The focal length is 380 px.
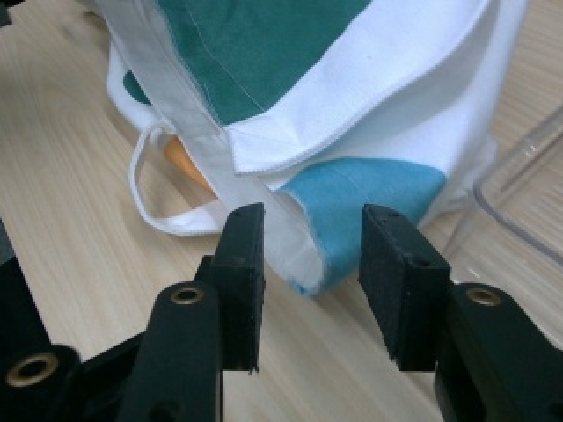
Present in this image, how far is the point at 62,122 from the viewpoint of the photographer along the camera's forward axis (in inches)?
11.36

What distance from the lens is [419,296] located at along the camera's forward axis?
73mm

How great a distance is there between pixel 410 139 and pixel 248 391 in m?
0.14

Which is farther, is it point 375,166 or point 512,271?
point 512,271

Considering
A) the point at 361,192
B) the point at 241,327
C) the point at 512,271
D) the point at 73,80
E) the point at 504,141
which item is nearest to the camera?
the point at 241,327

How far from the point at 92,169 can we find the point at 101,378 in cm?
22.6

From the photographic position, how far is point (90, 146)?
0.27 metres

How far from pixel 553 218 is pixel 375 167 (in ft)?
0.36

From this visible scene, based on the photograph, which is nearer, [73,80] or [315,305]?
[315,305]

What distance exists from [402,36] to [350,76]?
0.091ft

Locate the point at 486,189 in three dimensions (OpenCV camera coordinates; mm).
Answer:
(115, -12, 214)

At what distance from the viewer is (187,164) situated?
227 mm

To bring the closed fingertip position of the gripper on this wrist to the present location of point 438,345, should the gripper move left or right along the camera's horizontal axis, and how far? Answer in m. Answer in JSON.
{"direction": "right", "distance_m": 0.022}

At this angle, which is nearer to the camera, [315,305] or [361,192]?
[361,192]

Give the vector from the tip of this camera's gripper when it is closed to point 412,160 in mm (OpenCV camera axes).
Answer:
(49, -29, 56)

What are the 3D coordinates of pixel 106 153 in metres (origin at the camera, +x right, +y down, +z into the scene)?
(-0.122, -0.040, 0.265)

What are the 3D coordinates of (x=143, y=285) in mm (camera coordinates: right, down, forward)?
(-76, 41, 209)

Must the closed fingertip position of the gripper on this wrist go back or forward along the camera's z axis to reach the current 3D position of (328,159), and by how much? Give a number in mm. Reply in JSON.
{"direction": "forward", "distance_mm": 60}

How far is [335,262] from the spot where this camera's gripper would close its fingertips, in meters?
0.04

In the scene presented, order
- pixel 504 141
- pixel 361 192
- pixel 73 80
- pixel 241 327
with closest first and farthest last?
pixel 241 327 → pixel 361 192 → pixel 504 141 → pixel 73 80

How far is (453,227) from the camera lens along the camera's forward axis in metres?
0.20

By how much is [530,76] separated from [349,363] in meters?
0.23

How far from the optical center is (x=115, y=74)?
0.903ft

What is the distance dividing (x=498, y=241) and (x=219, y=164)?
155 millimetres

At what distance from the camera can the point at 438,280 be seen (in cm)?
7.2

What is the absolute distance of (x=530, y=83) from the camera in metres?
0.25

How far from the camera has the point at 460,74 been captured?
0.16 metres
